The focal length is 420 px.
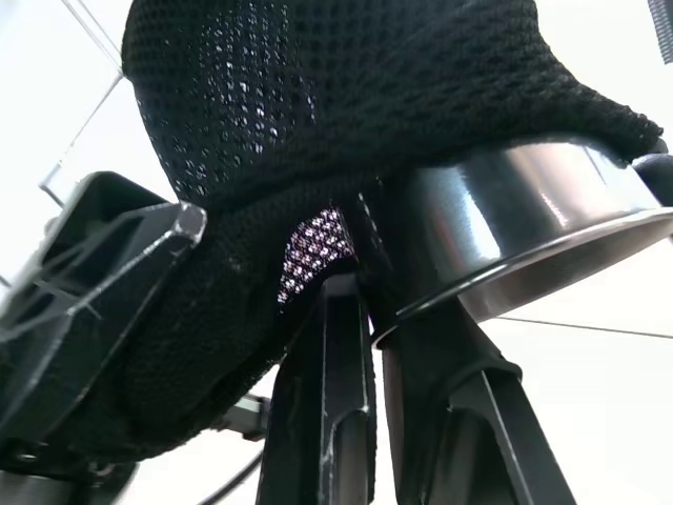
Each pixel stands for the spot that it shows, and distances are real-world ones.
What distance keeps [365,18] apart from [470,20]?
1.7 centimetres

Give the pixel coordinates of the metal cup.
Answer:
(525, 231)

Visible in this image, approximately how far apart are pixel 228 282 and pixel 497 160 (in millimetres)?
47

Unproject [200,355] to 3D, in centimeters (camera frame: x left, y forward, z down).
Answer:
(2.4, 7.6, 1.9)

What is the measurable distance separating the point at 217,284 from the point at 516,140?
0.052m

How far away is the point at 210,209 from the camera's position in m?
0.070

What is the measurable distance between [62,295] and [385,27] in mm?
73

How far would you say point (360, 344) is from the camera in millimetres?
64

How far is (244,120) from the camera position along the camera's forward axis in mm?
75

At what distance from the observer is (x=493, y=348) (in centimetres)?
6.3

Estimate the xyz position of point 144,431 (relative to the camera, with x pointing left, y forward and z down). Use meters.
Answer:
(0.037, 0.081, 0.035)

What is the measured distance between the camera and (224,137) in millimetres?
75

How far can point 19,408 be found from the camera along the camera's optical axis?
2.66 inches

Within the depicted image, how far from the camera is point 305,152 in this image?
6.9cm

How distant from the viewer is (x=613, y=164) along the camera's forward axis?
0.064 meters
